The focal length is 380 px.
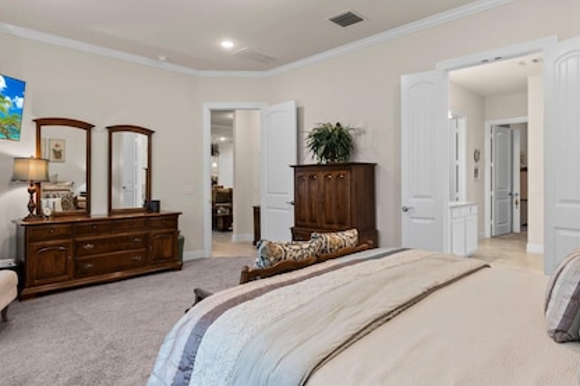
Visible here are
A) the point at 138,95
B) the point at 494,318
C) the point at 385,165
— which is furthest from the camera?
the point at 138,95

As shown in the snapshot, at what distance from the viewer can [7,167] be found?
429 cm

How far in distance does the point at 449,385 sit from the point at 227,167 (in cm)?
1112

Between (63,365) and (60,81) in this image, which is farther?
(60,81)

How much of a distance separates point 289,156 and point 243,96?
130 centimetres

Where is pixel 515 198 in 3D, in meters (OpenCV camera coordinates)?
(4.79, 0.11, 7.90)

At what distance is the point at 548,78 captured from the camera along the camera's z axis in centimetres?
305

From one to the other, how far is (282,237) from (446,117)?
284cm

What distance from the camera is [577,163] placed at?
9.47 feet

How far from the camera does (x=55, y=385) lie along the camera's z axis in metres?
2.33

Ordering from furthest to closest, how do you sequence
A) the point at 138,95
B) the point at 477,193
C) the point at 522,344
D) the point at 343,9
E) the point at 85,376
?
the point at 477,193, the point at 138,95, the point at 343,9, the point at 85,376, the point at 522,344

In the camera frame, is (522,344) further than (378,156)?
No

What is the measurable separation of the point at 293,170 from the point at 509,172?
211 inches

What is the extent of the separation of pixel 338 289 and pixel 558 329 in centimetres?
82

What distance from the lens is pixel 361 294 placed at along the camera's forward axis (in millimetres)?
1644

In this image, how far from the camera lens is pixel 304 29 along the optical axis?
164 inches

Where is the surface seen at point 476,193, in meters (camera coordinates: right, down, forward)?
(3.48, -0.01, 6.97)

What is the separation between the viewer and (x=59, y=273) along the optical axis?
13.6 ft

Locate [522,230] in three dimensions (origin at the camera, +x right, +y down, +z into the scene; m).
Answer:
(5.14, 0.82, 8.25)

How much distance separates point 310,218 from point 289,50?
2.17 m

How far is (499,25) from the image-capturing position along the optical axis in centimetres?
338

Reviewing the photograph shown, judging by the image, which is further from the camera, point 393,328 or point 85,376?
point 85,376

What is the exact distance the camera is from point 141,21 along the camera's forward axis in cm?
400
